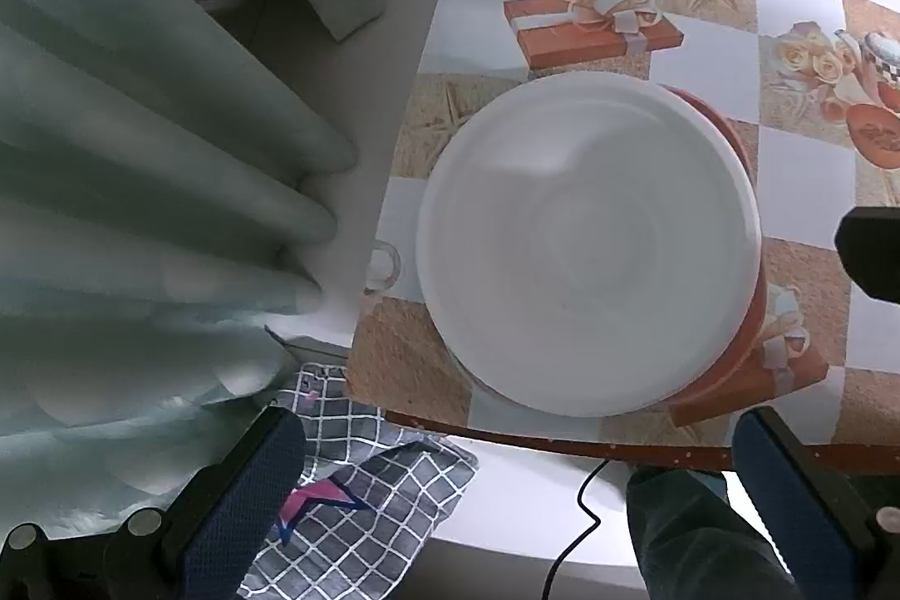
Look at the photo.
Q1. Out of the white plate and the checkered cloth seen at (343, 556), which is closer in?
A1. white plate

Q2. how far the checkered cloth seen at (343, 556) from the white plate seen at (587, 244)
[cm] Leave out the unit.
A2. 61

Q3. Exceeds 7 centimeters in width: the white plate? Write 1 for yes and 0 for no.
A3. 1

